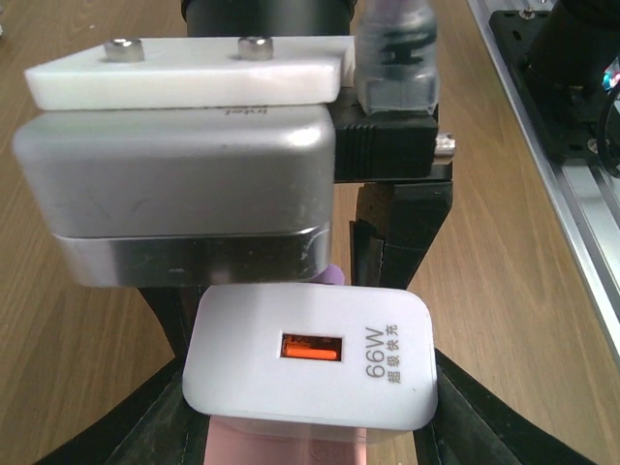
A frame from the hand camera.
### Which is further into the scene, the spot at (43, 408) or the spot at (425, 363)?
The spot at (43, 408).

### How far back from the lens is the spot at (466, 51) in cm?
Approximately 36.5 cm.

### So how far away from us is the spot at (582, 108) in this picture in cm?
Approximately 31.1 cm.

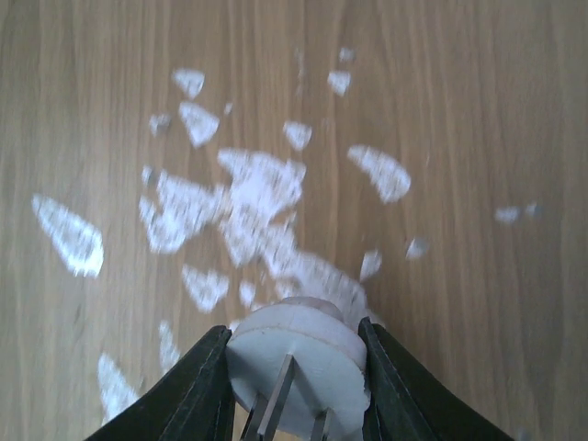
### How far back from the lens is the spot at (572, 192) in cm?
Approximately 14.1 cm.

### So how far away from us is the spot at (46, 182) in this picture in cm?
Approximately 13.4 cm.

